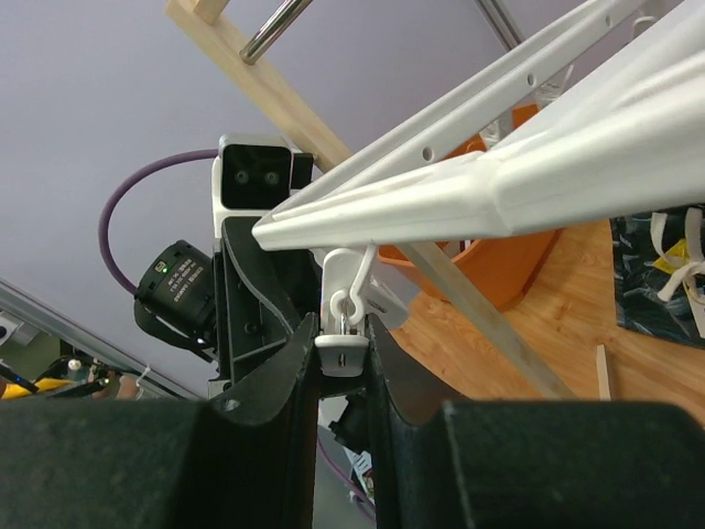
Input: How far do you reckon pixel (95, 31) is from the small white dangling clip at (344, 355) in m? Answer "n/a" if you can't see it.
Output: 0.771 meters.
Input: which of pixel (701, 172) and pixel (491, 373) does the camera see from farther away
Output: Pixel (491, 373).
